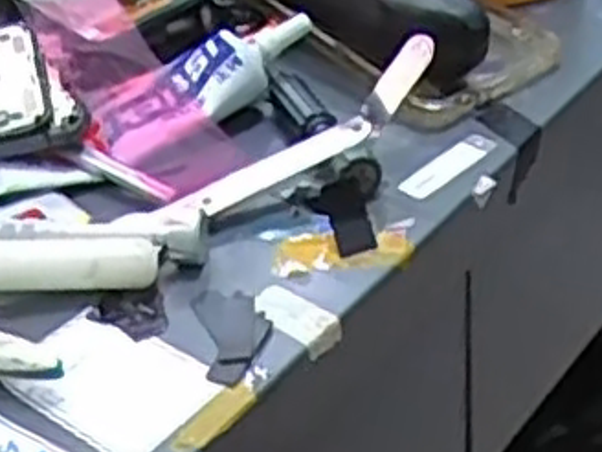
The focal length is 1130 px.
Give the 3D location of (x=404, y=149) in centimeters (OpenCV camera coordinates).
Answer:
(3.8, -2.8, 41.5)

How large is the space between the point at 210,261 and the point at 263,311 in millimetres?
34

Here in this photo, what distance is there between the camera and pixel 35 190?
403 millimetres

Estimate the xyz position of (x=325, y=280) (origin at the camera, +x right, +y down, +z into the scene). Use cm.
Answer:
(0.8, 1.7, 36.2)

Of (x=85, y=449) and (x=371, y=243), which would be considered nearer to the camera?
(x=85, y=449)

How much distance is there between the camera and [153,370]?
337 mm

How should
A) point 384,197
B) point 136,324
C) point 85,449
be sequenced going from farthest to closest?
point 384,197, point 136,324, point 85,449

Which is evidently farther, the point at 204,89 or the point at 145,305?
the point at 204,89

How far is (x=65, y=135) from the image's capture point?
407 mm

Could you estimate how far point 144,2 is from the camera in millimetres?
478

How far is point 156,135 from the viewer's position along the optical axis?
0.428m

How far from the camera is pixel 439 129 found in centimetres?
42.8

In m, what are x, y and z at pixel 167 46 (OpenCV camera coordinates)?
(-0.057, -0.077, 0.483)

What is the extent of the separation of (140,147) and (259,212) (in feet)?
0.203

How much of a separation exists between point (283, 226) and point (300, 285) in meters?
0.034

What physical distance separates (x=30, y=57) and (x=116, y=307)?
0.123 metres

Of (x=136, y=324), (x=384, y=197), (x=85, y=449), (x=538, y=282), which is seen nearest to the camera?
(x=85, y=449)

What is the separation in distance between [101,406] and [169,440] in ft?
0.082

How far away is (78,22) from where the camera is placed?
471mm

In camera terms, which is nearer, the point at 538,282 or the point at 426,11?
the point at 426,11

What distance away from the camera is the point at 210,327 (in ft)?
1.142

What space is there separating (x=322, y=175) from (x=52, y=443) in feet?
0.436

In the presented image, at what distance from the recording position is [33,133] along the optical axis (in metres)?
0.404
